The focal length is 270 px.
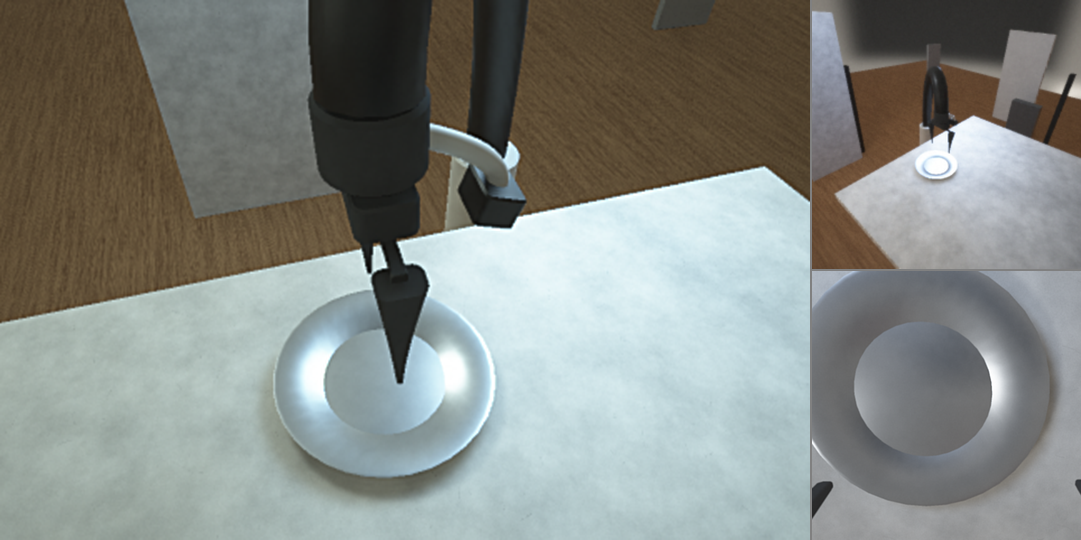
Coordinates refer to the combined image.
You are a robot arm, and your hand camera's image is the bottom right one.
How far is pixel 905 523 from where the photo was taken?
270 millimetres

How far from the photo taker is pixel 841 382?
224mm

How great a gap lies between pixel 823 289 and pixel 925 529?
231mm

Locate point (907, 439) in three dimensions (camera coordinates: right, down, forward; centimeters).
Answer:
(-3.4, 3.0, 23.9)

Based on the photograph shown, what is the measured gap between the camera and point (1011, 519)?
0.26 metres

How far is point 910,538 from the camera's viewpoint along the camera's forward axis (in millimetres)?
275

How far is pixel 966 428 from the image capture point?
23.3 cm

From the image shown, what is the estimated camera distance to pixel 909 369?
0.725 feet

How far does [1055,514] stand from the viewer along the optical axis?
25.8 centimetres

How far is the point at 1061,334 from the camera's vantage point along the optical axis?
21.0 centimetres

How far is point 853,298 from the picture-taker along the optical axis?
7.82 inches

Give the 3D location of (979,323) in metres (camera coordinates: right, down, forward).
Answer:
(0.025, -0.061, 0.202)

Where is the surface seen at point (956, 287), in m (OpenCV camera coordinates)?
(0.007, -0.084, 0.192)
